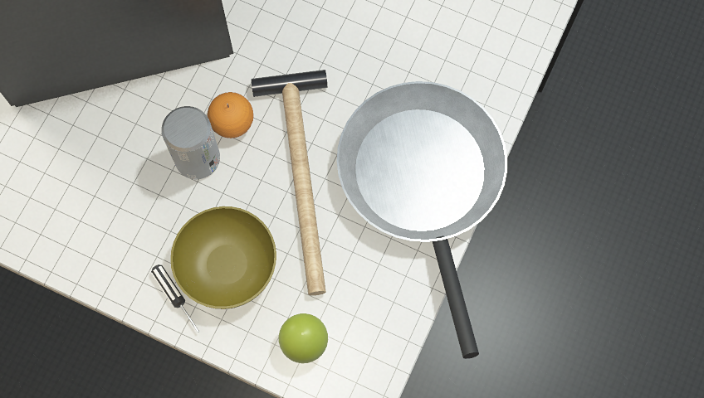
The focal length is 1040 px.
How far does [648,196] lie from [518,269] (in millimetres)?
340

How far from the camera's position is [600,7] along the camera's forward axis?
7.972ft

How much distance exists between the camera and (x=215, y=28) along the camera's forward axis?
145.7 cm

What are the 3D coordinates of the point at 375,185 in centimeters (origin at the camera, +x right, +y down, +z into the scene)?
(3.4, -2.0, 148.8)

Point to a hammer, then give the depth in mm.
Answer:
[300, 163], 1474 mm

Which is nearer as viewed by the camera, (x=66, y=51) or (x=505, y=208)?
(x=66, y=51)

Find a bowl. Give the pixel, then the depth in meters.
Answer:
(223, 257), 1.453 meters

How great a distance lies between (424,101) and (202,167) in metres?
0.337

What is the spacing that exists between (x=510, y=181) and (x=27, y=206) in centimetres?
115.5

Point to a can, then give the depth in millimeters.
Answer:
(191, 142), 1379 millimeters

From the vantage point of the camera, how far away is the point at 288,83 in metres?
1.511

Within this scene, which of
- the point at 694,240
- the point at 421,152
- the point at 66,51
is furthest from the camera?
the point at 694,240

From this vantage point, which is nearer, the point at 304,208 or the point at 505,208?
the point at 304,208

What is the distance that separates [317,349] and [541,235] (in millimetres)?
1012

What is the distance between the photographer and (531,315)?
2.206 metres

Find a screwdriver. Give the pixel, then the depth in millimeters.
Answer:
[170,289], 1423 millimeters

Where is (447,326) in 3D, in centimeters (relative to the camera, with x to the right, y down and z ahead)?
(20.3, 27.0, 219.7)

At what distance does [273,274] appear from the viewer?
1451 millimetres

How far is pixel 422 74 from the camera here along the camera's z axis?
154.6cm

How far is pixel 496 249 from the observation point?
2.249m

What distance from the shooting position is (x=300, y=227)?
1.451 meters
